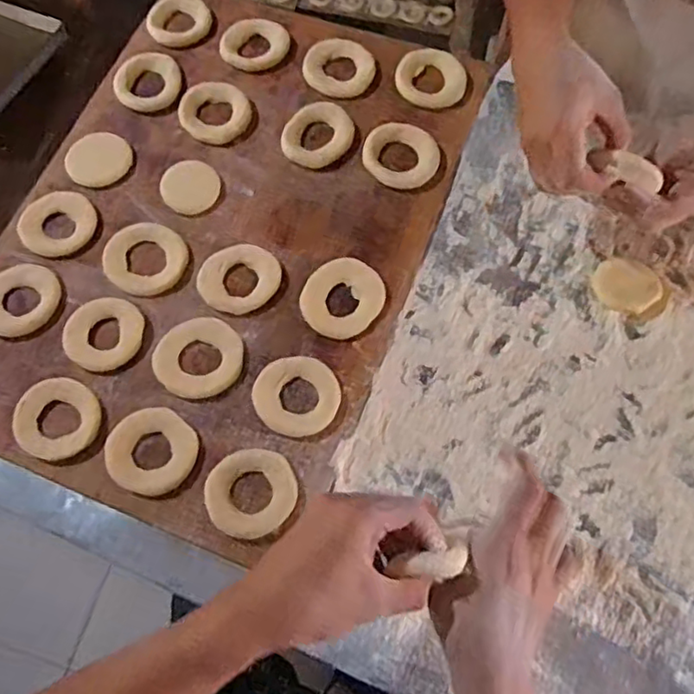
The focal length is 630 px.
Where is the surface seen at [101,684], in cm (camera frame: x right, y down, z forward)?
(-14.7, 20.2, 38.3)

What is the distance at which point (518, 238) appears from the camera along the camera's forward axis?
2.172 feet

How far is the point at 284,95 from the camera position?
72.6cm

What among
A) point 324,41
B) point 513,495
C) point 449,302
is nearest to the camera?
point 513,495

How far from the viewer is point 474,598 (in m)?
0.42

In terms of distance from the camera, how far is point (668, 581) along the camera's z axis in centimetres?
54.5

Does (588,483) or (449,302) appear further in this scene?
(449,302)

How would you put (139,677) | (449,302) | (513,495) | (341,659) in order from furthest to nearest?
(449,302)
(341,659)
(513,495)
(139,677)

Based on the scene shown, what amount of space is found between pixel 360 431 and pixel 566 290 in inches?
9.89

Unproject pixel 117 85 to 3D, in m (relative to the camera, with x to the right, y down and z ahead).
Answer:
(-0.275, -0.312, 0.724)

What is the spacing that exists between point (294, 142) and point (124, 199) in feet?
0.66

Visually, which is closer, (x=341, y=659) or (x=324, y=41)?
(x=341, y=659)

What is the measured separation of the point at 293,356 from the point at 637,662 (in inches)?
14.99

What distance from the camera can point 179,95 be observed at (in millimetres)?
732

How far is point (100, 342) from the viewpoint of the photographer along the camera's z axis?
0.62 meters

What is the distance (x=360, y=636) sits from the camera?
20.77 inches

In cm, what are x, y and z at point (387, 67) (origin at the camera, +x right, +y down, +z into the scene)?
(4.8, -33.2, 73.0)

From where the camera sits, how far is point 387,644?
1.718 feet

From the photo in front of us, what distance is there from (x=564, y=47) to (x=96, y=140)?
500 millimetres

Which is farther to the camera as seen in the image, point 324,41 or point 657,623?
point 324,41

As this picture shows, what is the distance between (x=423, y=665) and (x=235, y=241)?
17.12 inches

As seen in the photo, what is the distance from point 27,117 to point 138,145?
4.458 ft

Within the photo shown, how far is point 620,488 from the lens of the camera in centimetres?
56.9
